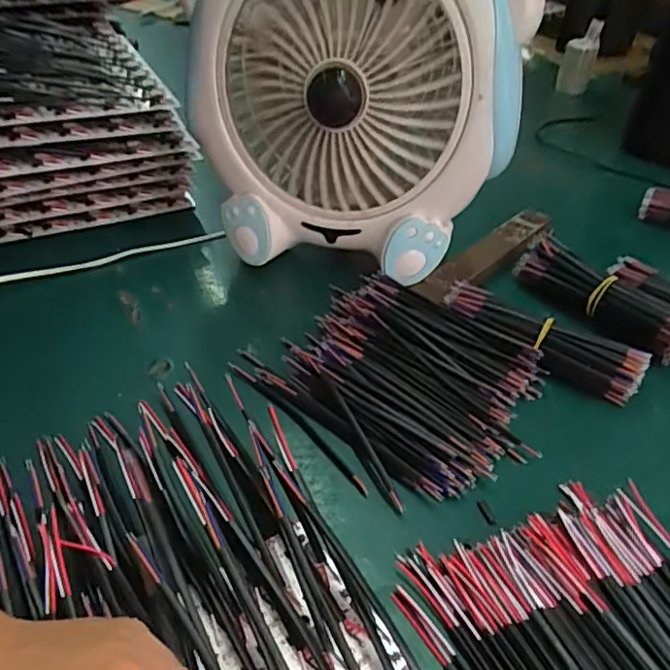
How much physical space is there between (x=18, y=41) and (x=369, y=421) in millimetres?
543

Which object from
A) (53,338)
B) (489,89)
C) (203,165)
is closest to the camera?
(489,89)

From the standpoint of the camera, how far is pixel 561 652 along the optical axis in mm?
260

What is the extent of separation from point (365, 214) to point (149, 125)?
0.745ft

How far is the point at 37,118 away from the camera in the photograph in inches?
20.09

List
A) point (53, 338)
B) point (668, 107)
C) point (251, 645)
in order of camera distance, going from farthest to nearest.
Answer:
point (668, 107)
point (53, 338)
point (251, 645)

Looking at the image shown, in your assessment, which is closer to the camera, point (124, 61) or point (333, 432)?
point (333, 432)

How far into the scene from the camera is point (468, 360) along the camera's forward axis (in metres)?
0.42

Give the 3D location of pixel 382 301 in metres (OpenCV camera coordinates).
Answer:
(0.036, -0.024, 0.465)

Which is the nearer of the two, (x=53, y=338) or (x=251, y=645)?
(x=251, y=645)

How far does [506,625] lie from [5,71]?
0.58 metres

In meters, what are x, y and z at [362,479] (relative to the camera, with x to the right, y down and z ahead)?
(0.017, 0.089, 0.348)

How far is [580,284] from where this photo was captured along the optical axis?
49.5 centimetres

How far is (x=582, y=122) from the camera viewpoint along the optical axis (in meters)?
0.86

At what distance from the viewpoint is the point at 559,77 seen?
2.933ft

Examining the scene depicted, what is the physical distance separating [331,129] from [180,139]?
195mm

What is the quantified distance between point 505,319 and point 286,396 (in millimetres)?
171

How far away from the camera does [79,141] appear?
538 mm

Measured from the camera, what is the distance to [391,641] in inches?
10.74

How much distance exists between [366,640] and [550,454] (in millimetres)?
172

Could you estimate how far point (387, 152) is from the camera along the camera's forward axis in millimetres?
473

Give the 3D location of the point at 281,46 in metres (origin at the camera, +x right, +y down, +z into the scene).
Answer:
(-0.040, -0.208, 0.454)

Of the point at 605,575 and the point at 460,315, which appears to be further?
the point at 460,315
